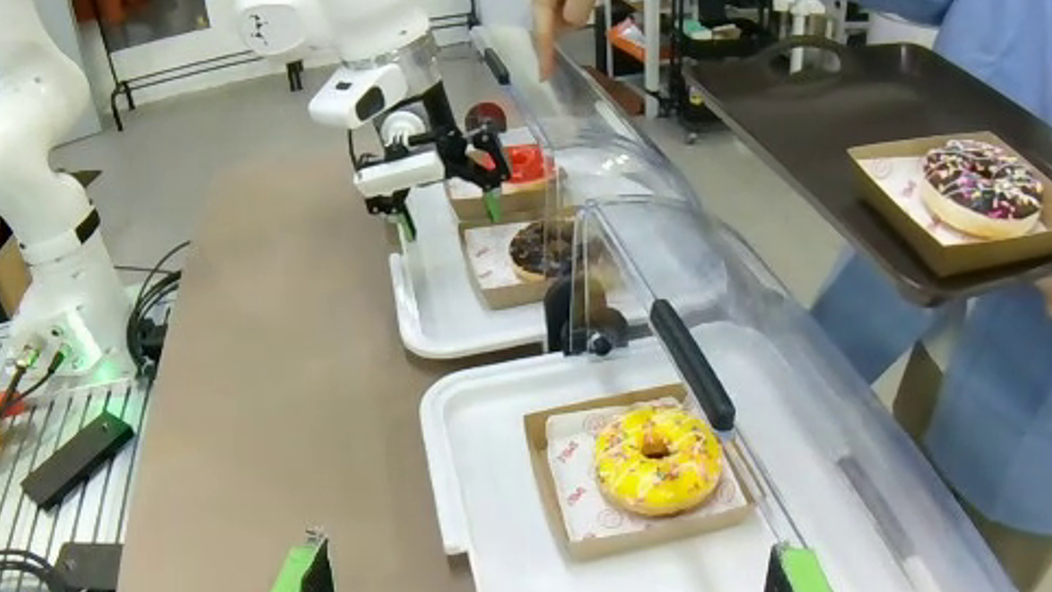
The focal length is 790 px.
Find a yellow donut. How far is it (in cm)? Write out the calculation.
Location: (655, 457)
Edge pixels: (596, 462), (721, 462)
Apparent size = 721 - 596 = 125 px
Actual size ≈ 8.9 cm
Depth = focal length × actual size / apparent size = 790 × 8.9 / 125 = 56.2 cm
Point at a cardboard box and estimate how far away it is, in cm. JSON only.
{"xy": [607, 534], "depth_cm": 53.8}
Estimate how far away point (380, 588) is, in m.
0.521
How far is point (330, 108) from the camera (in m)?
0.660
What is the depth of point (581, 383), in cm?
65.4
